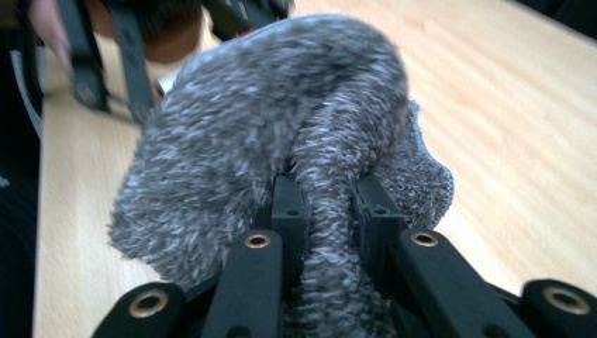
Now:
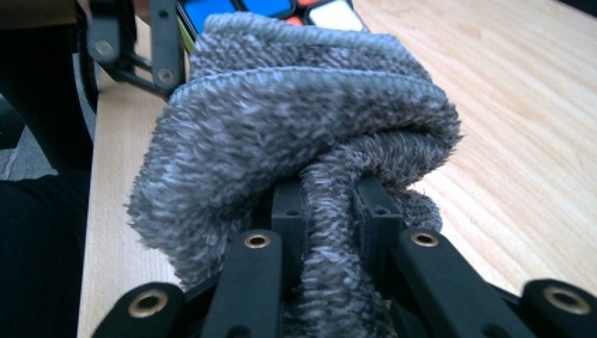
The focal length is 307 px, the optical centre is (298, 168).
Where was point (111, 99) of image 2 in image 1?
[58, 103]
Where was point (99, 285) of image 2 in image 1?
[54, 293]
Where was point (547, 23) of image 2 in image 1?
[483, 14]
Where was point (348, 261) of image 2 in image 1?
moved
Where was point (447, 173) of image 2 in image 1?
hidden
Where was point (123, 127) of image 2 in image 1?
[72, 133]
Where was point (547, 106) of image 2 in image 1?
[481, 93]
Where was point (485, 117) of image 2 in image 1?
[426, 106]
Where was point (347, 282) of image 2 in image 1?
moved
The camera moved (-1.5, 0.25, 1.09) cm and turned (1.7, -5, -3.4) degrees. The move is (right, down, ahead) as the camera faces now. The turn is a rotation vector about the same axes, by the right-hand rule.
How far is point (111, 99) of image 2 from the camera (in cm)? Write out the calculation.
In image 1: (58, 103)
Lens distortion: small
Without the rotation = (58, 103) rotated by (-1.7, 5, 3.4) degrees = (103, 104)
Disparity in x = 103 − 111 = -8 px, too small to triangulate
Depth ≈ 26.9 cm
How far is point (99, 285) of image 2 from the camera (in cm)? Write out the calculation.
In image 1: (54, 293)
Lens distortion: small
Without the rotation = (54, 293) rotated by (-1.7, 5, 3.4) degrees = (86, 282)
Disparity in x = 86 − 99 = -13 px
Pixels from centre = 86 − 298 = -212 px
Depth = (focal length × move right − pixels from centre × move ahead) ÷ disparity = (307 × (-1.5) − (-212) × 1.09) ÷ (-13) = (-460.5 − (-231.08)) ÷ (-13) = -229.42 ÷ (-13) = 17.6 cm
